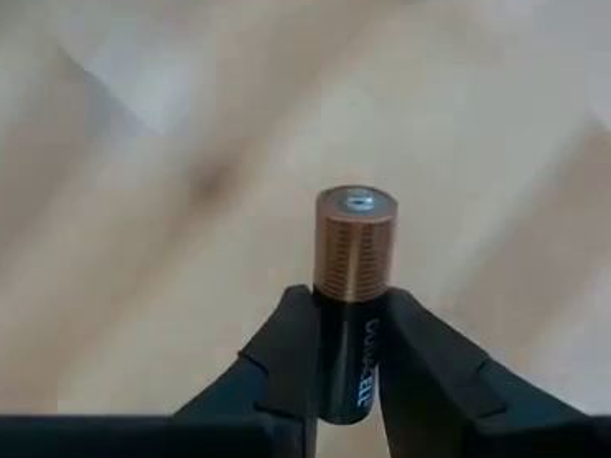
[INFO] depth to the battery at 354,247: 0.089 meters
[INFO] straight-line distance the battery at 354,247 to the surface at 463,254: 0.131 meters
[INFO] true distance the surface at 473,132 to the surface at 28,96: 0.161 meters
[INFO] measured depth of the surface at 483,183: 0.206 meters
